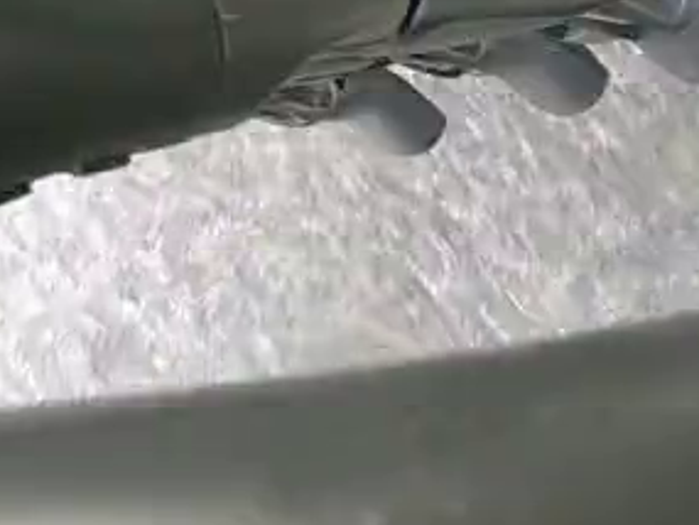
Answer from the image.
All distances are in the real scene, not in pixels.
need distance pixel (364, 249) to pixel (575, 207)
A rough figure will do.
210 millimeters
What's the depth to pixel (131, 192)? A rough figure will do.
1121 millimeters
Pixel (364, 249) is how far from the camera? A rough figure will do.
876 millimeters
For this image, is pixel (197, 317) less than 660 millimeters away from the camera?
No
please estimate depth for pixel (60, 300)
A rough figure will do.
1217 millimeters
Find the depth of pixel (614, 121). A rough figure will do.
704 millimeters
